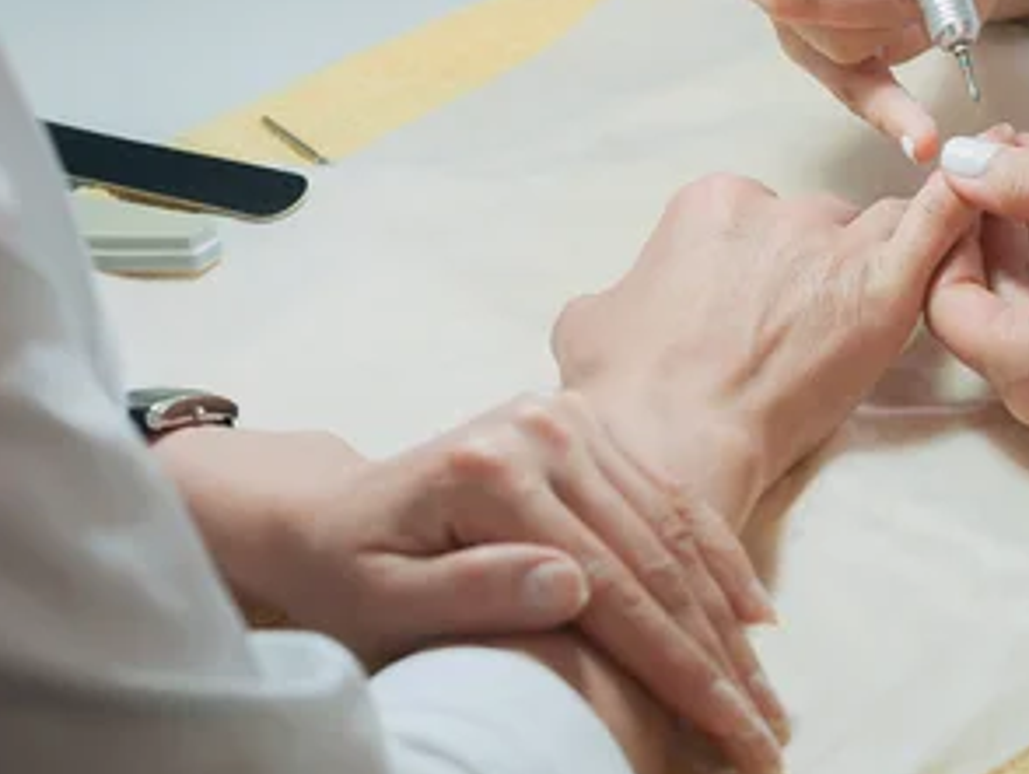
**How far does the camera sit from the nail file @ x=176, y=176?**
41.2 inches

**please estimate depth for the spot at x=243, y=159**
42.3 inches

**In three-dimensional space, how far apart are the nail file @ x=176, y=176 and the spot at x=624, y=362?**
6.5 inches

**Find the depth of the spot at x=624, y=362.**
37.9 inches

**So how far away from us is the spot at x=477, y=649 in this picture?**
33.6 inches

